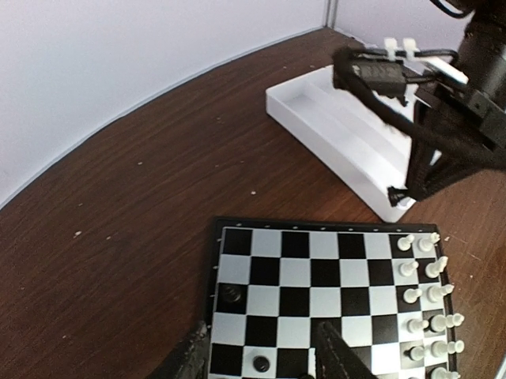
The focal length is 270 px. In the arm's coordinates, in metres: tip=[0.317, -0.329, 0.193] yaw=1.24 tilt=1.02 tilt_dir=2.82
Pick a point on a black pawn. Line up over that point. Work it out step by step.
Black pawn: at (261, 362)
Where the gripper would land: (265, 347)
Error right in the picture ≈ -0.003 m
Error up in the picture ≈ -0.015 m
Picture right, in the arm's axes = (cos(yaw), sin(yaw)) = (cos(1.24), sin(1.24)) = (0.325, 0.946)
Picture up, in the arm's axes = (-sin(yaw), cos(yaw)) = (-0.946, 0.325)
Move = error right × picture right + error up × picture up = -0.003 × (0.325, 0.946) + (-0.015) × (-0.946, 0.325) = (0.013, -0.008) m
New position = tip + move = (0.317, -0.329) + (0.013, -0.008) = (0.330, -0.337) m
Length of the move = √(0.013² + (-0.008)²) = 0.015 m
Lined up before the move (within 0.02 m)? 0.015 < 0.02, so yes
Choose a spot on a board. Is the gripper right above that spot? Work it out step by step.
Board: at (296, 275)
Where the gripper would land: (265, 347)
Error right in the picture ≈ 0.032 m
Error up in the picture ≈ 0.074 m
Picture right, in the arm's axes = (cos(yaw), sin(yaw)) = (cos(1.24), sin(1.24)) = (0.325, 0.946)
Picture up, in the arm's axes = (-sin(yaw), cos(yaw)) = (-0.946, 0.325)
Move = error right × picture right + error up × picture up = 0.032 × (0.325, 0.946) + 0.074 × (-0.946, 0.325) = (-0.060, 0.054) m
New position = tip + move = (0.317, -0.329) + (-0.060, 0.054) = (0.257, -0.275) m
Length of the move = √((-0.060)² + 0.054²) = 0.081 m
Lined up (within 0.02 m)? 0.081 ≥ 0.02, so no
